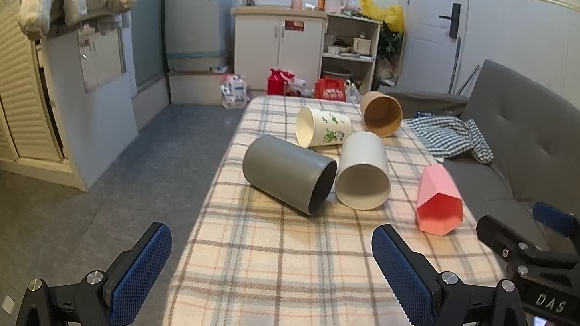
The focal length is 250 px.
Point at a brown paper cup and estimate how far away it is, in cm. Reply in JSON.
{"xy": [380, 110], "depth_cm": 49.7}
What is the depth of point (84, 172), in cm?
96.3
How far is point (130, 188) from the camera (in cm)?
104.8
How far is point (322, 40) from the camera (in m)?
1.771
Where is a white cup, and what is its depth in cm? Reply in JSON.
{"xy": [316, 126], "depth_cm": 38.6}
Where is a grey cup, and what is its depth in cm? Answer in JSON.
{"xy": [296, 175], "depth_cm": 26.4}
